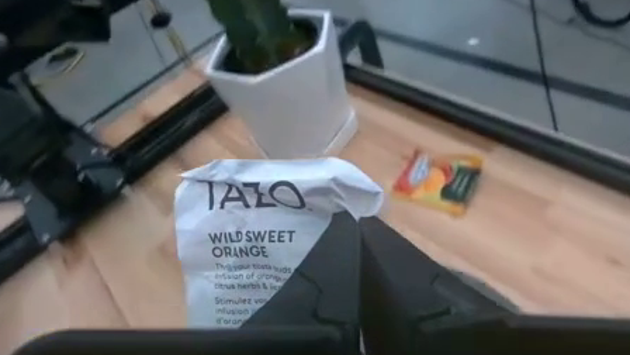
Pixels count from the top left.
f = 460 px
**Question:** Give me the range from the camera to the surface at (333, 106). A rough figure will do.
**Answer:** Around 0.49 m.

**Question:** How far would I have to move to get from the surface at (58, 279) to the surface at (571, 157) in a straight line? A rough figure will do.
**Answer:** Around 0.56 m.

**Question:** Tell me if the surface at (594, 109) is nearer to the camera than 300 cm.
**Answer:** Yes.

